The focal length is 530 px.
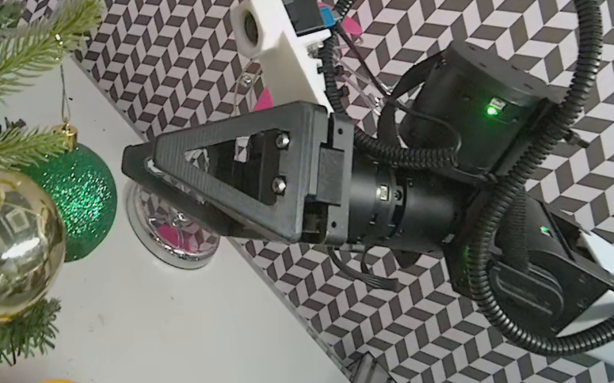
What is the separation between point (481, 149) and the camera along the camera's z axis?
31.9 centimetres

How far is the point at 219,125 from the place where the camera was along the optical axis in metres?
0.263

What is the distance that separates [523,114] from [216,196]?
0.530 ft

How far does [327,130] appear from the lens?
27.9cm

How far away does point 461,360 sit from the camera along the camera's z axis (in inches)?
32.84

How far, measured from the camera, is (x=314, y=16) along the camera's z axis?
323 mm

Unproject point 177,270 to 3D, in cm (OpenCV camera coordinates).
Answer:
(-17.1, 9.7, 70.3)

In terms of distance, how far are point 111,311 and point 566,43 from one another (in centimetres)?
57.8

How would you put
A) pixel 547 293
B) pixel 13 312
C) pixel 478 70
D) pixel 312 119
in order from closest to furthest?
pixel 13 312
pixel 312 119
pixel 478 70
pixel 547 293

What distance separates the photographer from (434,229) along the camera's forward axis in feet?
1.154

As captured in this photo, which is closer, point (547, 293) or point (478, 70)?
point (478, 70)

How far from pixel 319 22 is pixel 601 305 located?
213mm

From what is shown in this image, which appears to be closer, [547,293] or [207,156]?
[207,156]

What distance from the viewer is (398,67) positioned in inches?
28.27

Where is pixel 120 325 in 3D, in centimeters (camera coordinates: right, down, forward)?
(-20.7, 14.0, 58.6)

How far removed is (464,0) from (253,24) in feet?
1.420

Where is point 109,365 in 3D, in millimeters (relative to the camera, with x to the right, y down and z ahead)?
(-204, 169, 549)

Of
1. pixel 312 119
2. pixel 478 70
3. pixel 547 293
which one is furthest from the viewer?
pixel 547 293

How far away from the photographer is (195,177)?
25.5 cm

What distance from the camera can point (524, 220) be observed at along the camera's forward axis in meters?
0.345

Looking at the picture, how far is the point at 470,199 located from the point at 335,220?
0.099 metres

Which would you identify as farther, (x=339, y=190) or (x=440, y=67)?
(x=440, y=67)

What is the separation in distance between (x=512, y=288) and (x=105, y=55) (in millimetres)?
688
